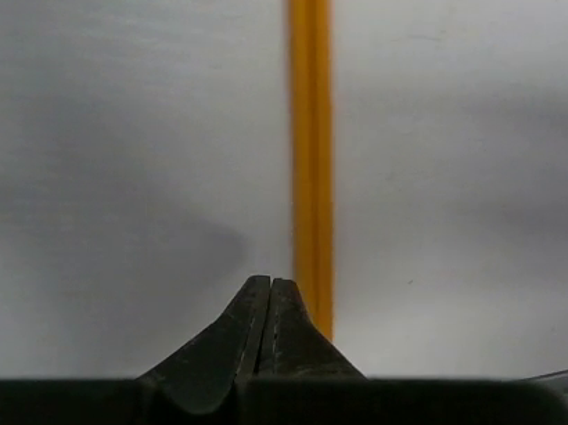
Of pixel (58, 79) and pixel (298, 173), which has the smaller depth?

Pixel (58, 79).

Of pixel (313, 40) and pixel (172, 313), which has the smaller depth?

Pixel (313, 40).

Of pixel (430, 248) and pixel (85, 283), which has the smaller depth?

Pixel (85, 283).

